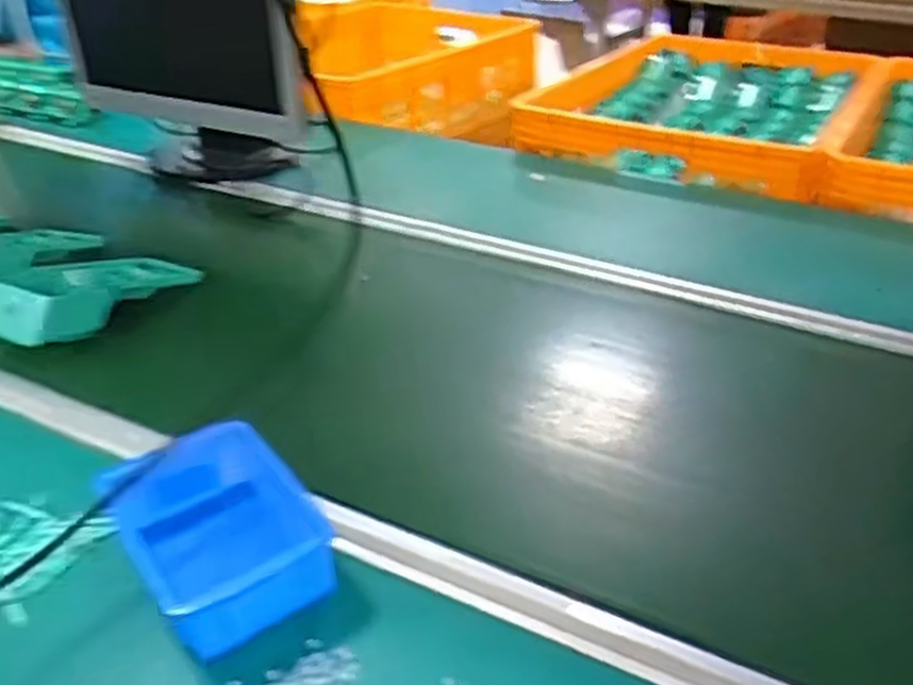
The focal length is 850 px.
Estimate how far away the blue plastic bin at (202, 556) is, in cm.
52.7
